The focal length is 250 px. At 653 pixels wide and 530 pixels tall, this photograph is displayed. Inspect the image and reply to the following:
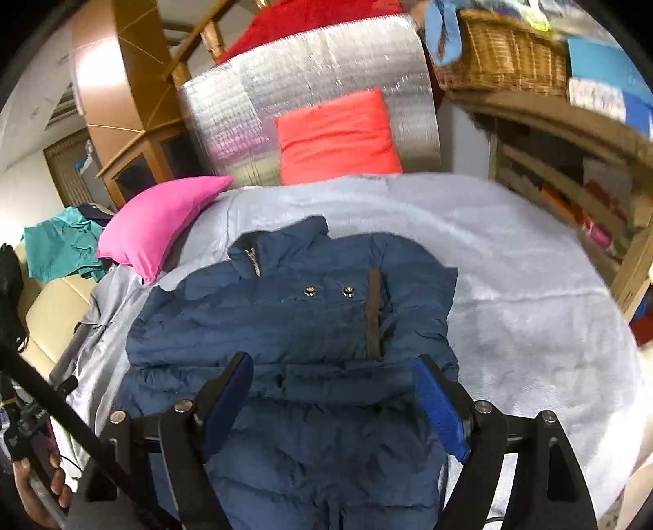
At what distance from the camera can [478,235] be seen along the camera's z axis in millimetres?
365

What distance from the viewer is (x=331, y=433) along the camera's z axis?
0.19 m

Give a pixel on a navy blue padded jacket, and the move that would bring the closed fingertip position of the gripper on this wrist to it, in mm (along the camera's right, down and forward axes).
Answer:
(310, 326), offset (-20, 1, 107)

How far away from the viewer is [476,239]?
360 millimetres

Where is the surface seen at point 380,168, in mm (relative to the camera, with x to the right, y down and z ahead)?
(155, -366, 710)

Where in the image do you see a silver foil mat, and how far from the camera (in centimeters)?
[310,78], 69.2 centimeters

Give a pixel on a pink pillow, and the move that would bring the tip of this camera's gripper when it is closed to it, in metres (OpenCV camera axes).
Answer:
(159,220), offset (-0.449, -0.209, 0.401)

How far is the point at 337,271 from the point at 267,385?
16.9cm

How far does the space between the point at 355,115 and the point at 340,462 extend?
0.92m

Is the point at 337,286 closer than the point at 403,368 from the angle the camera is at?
No

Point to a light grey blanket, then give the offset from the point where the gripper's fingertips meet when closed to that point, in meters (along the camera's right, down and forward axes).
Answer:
(510,285), offset (0.241, -0.038, 0.147)

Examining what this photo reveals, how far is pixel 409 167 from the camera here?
88.8 centimetres

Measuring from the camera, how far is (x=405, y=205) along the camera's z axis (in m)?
0.48

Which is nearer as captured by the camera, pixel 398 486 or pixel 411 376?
pixel 398 486

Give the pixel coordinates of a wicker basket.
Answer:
[502,53]

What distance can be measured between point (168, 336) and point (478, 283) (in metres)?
0.41

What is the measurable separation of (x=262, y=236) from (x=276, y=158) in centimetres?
73.0

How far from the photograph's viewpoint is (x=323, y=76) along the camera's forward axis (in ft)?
2.25

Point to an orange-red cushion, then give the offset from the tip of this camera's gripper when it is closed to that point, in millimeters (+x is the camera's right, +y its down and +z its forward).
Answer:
(339, 139), offset (26, -525, 601)

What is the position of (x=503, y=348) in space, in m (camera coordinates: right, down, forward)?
(0.187, 0.067, 0.220)

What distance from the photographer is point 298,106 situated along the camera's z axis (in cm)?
77.8

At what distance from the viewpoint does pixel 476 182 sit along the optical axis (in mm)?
533

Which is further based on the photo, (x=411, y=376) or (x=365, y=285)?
(x=365, y=285)
